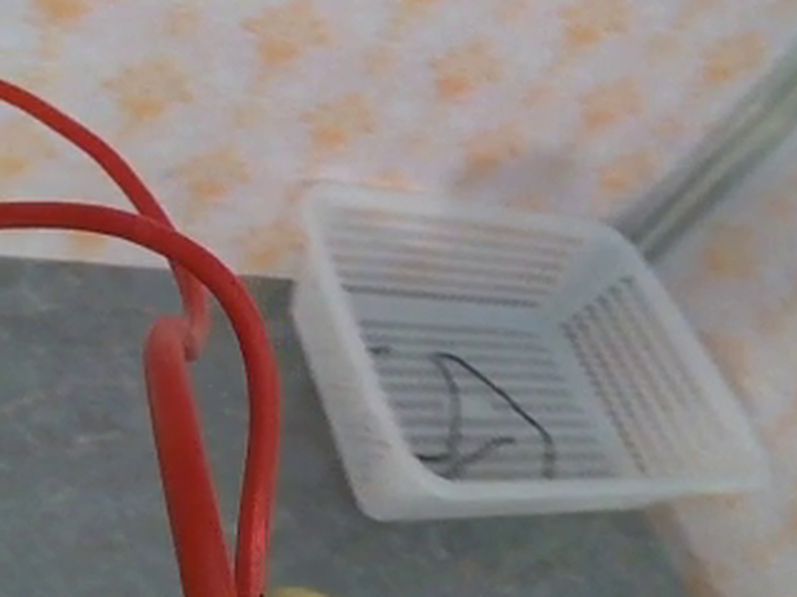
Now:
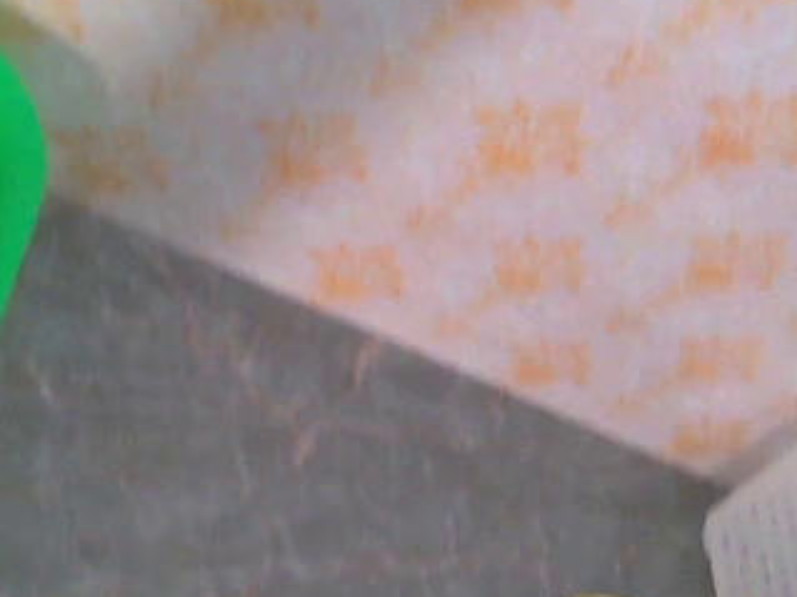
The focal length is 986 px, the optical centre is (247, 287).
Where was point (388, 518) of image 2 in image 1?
out of view
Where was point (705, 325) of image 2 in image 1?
[176, 150]
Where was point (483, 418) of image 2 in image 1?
[56, 288]
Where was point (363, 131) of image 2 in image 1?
out of view
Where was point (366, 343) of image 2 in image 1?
out of view
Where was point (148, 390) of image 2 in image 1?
out of view
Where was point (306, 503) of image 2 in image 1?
out of view
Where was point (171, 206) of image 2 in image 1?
out of view
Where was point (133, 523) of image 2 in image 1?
out of view
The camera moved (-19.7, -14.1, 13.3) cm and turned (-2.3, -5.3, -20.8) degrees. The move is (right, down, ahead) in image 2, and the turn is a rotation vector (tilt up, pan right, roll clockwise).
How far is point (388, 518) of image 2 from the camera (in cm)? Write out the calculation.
Match in image 1: out of view, so can't triangulate
Estimated depth: about 50.3 cm
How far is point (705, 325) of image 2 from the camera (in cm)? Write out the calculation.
Match in image 1: (176, 150)
Lens distortion: small
Without the rotation = (176, 150) rotated by (2.3, 5.3, 20.8) degrees = (326, 110)
Disparity in x = 326 - 705 = -379 px
Pixels from centre = 326 - 247 = 79 px
Depth = (focal length * move right - pixels from centre * move ahead) / disparity = (986 * (-19.7) - 79 * 13.3) / (-379) = (-19424.2 - 1050.7) / (-379) = -20474.9 / (-379) = 54.0 cm
